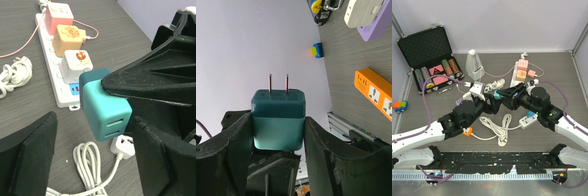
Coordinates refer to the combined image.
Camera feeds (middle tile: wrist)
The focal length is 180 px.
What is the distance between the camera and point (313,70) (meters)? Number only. 0.78
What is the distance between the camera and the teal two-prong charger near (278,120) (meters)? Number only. 0.13
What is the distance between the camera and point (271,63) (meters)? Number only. 0.74
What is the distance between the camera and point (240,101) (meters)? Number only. 0.74
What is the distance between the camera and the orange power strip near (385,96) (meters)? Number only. 0.36
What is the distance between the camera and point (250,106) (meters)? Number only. 0.75
